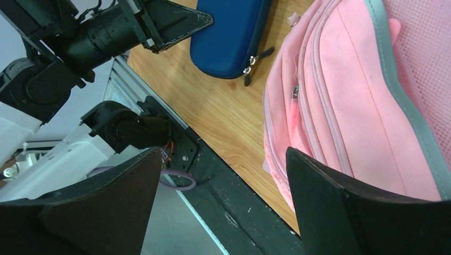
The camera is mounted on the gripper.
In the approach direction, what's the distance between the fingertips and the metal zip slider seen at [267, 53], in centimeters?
Approximately 21.1 centimeters
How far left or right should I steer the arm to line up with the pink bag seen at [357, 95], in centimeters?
11.1 centimeters right
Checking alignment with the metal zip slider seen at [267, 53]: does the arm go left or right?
Right
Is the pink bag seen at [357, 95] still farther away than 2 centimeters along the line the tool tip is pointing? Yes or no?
Yes
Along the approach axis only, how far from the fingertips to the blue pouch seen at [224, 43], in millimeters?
Approximately 202 millimeters
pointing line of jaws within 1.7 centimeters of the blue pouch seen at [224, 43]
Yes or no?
No
